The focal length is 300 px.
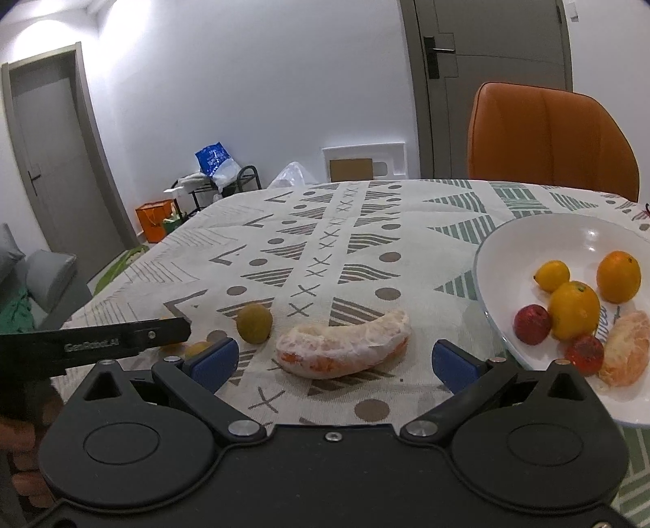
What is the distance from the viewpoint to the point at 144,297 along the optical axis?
0.275 metres

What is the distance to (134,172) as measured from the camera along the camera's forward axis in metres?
2.111

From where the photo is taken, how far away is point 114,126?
1.888 meters

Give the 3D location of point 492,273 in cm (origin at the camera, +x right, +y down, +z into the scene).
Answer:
(10.5, 0.4, 18.2)

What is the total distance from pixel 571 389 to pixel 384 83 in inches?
64.45

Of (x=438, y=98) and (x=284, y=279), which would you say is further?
(x=438, y=98)

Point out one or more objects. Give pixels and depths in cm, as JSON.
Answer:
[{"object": "white bowl", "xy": [524, 239], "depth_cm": 20.8}]

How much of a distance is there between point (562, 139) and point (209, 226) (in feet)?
2.494

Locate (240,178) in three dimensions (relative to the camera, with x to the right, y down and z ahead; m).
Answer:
(-0.567, -0.541, 1.722)

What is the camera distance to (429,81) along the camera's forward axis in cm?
127.1

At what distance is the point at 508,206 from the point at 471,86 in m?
1.334

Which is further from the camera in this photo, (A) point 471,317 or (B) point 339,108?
(B) point 339,108

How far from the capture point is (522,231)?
0.211 m

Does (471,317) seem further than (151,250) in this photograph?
No

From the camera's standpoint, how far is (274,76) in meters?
1.459

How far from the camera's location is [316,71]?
1.396 meters

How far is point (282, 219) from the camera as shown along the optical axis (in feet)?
1.245

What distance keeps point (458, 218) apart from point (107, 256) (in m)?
2.839
